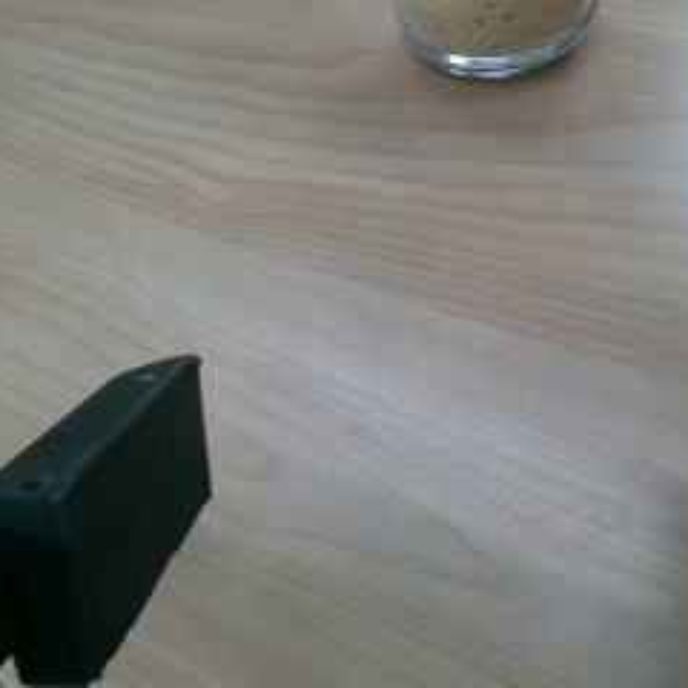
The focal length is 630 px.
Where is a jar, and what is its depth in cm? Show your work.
Location: (485, 38)
Edge pixels: (408, 38), (580, 38)
Apparent span = 580 - 408 = 172 px
Physical span ≈ 4.8 cm
Distance = focal length × physical span / apparent span = 630 × 4.8 / 172 = 17.6 cm
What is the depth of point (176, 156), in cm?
18.2
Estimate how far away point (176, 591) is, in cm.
11.4
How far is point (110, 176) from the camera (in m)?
0.181
